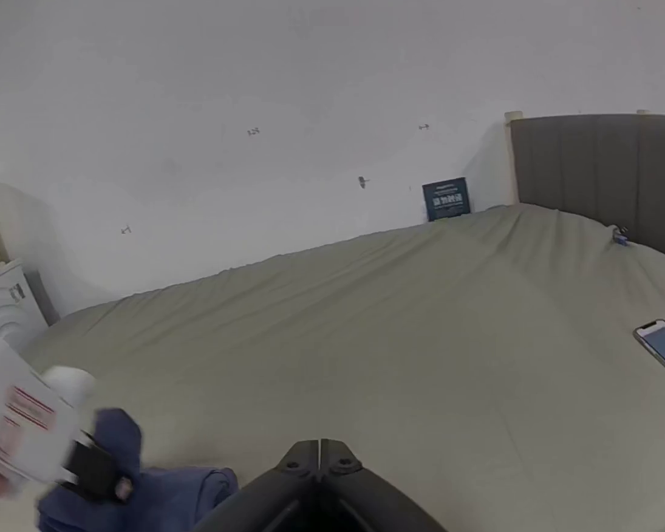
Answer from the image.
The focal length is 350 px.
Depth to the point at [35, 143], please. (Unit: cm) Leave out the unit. 113.0
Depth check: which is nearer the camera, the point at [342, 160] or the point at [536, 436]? point at [536, 436]
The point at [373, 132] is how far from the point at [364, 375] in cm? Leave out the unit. 97.6
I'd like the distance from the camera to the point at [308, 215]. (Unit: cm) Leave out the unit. 129.2
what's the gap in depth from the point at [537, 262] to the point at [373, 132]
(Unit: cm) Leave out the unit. 55.1
